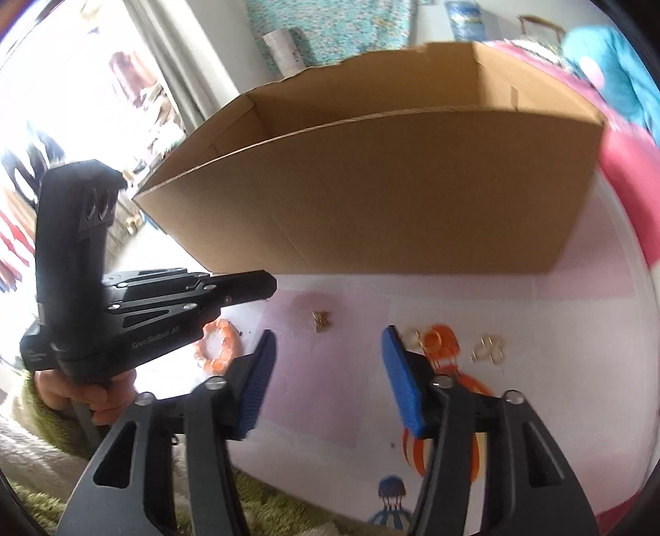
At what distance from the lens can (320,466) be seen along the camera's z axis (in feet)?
0.379

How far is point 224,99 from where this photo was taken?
1347 millimetres

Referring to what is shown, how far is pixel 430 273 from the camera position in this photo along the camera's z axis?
0.530 ft

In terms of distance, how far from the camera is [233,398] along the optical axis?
0.071m

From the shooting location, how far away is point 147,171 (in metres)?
1.147

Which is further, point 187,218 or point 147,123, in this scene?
point 147,123

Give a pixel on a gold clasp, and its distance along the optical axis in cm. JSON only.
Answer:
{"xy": [489, 349], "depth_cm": 12.0}

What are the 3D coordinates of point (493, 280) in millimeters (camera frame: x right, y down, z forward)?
(109, 5, 141)

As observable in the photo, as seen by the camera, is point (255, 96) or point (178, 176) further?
point (255, 96)

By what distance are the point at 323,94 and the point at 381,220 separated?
0.749 ft

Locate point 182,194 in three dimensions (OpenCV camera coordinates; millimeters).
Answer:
(-95, -51, 142)

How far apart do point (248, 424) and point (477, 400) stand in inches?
2.94

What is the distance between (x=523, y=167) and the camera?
76 mm

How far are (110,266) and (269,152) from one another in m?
2.537

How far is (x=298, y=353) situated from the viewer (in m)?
0.163

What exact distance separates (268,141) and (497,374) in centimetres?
16.6

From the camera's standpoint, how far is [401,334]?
147 millimetres

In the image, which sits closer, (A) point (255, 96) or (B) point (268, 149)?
(B) point (268, 149)
